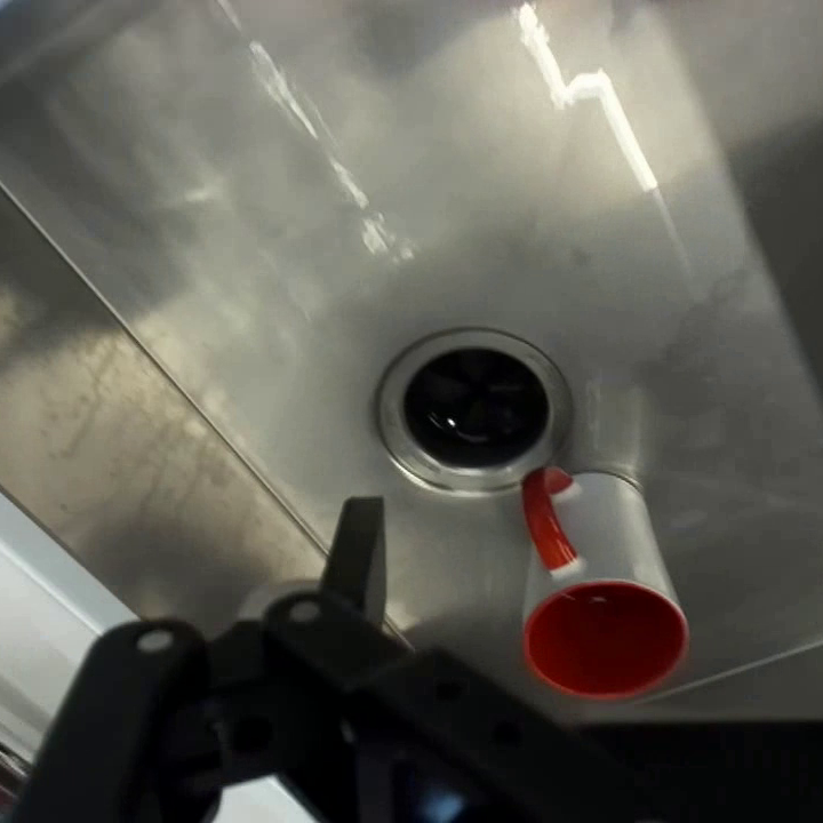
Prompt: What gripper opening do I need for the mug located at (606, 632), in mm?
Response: roughly 74mm

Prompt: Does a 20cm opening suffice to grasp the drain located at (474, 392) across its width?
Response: Yes

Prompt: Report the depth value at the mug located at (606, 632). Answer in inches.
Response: It's 18.6in away.

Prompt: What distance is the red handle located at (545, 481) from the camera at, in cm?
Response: It's about 47.2cm away.

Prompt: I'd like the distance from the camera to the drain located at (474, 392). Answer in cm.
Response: It's roughly 50.8cm from the lens.

